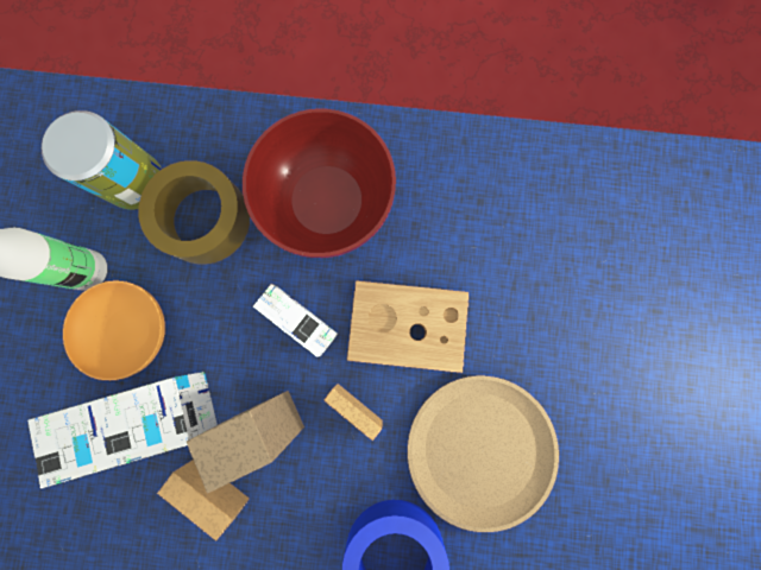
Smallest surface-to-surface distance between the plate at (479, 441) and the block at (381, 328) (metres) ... 0.007
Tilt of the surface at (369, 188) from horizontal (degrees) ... 44
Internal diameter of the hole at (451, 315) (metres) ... 0.018
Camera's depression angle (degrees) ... 83
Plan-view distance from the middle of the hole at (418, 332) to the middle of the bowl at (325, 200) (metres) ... 0.196
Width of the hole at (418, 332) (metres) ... 0.020
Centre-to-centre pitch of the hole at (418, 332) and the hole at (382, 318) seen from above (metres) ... 0.043
